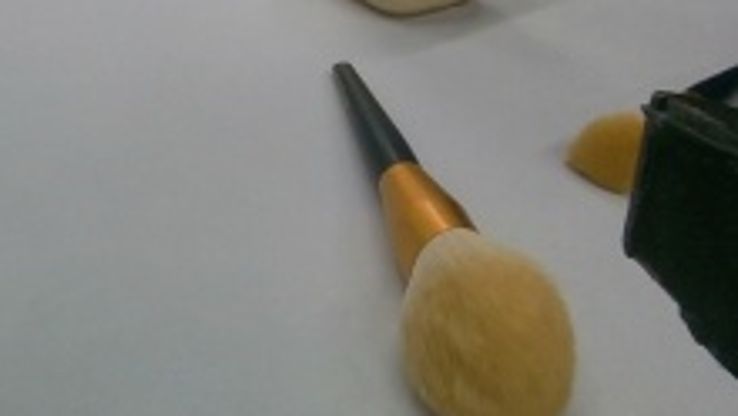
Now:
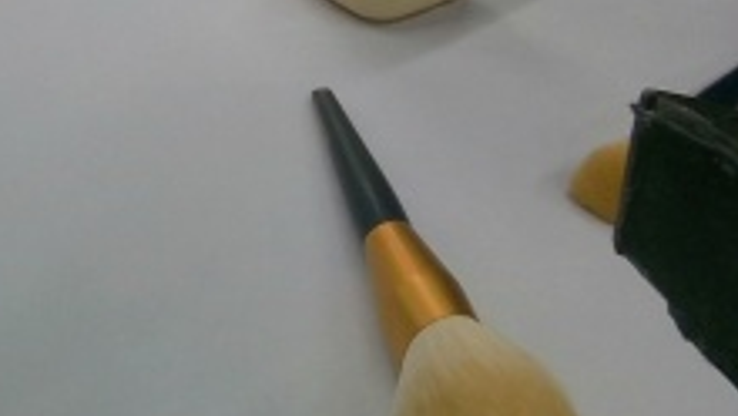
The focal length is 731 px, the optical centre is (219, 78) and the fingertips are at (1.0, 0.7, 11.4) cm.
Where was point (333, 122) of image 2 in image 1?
[353, 90]
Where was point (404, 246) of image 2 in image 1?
[415, 181]
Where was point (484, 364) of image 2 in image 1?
[486, 255]
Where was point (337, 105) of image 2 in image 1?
[357, 77]
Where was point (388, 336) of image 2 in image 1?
[397, 258]
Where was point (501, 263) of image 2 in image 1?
[502, 212]
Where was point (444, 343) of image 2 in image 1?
[450, 243]
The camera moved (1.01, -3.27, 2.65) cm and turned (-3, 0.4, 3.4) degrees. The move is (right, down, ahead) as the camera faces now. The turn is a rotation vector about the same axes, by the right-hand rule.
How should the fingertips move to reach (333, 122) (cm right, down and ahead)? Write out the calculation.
Same point in image 1: (353, 90)
Lens distortion: small
Corrected for the turn = (353, 90) rotated by (3, -0.4, -3.4) degrees = (347, 44)
Shift in y = 44 − 122 = -78 px
Pixels from centre = 44 − 78 = -34 px
Depth = (focal length × move down − pixels from centre × move ahead) ÷ shift = (731 × (-3.27) − (-34) × 2.65) ÷ (-78) = (-2390.37 − (-90.1)) ÷ (-78) = -2300.27 ÷ (-78) = 29.5 cm
Right of the camera = (x − centre x) × depth ÷ focal length = (333 − 219) × 29.5 ÷ 731 = 4.6 cm
Down from the camera = (y − centre y) × depth ÷ focal length = (122 − 78) × 29.5 ÷ 731 = 1.8 cm
From the fingertips = (right, down, depth) − fingertips = (4.6, 1.8, 29.5) − (1.0, 0.7, 11.4) = (3.6, 1.1, 18.1) cm
Between the fingers? no
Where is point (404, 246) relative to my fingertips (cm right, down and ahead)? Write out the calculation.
Same point in image 1: (415, 181)
Lens distortion: small
Corrected for the turn = (415, 181) rotated by (3, -0.4, -3.4) degrees = (413, 131)
Shift in y = 131 − 246 = -115 px
Pixels from centre = 131 − 78 = 53 px
Depth = (focal length × move down − pixels from centre × move ahead) ÷ shift = (731 × (-3.27) − 53 × 2.65) ÷ (-115) = (-2390.37 − 140.45) ÷ (-115) = -2530.82 ÷ (-115) = 22.0 cm
Right of the camera = (x − centre x) × depth ÷ focal length = (404 − 219) × 22.0 ÷ 731 = 5.6 cm
Down from the camera = (y − centre y) × depth ÷ focal length = (246 − 78) × 22.0 ÷ 731 = 5.1 cm
From the fingertips = (right, down, depth) − fingertips = (5.6, 5.1, 22.0) − (1.0, 0.7, 11.4) = (4.6, 4.4, 10.6) cm
Between the fingers? no
